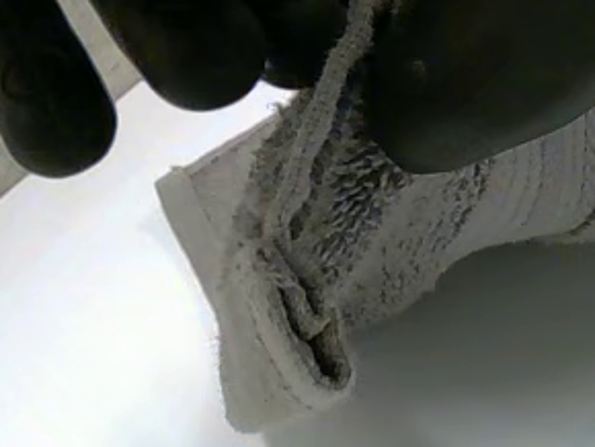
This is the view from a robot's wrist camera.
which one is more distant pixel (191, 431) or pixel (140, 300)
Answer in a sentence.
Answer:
That's pixel (140, 300).
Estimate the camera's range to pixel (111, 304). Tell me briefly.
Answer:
42.0 cm from the camera.
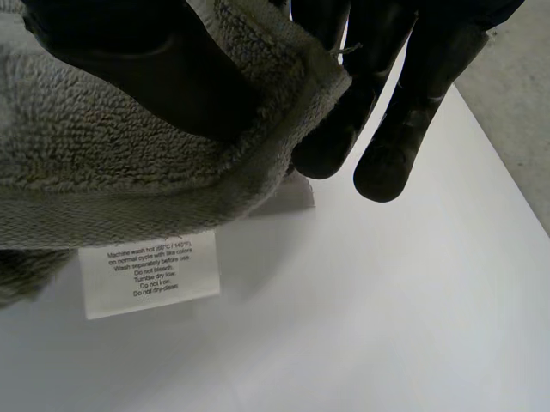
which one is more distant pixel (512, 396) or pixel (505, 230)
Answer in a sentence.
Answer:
That's pixel (505, 230).
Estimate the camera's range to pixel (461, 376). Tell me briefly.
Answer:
30.1 cm from the camera.
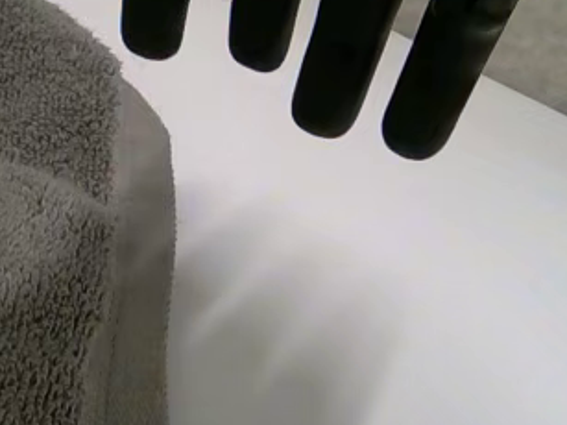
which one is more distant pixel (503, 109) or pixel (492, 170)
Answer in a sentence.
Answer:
That's pixel (503, 109).
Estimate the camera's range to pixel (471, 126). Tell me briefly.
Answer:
52.4 cm from the camera.
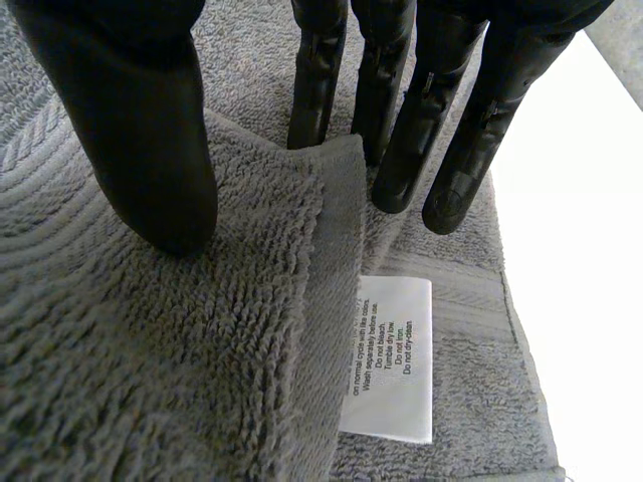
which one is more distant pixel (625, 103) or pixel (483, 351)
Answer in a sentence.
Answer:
That's pixel (625, 103).
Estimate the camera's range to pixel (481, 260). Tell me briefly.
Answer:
19.1 cm from the camera.
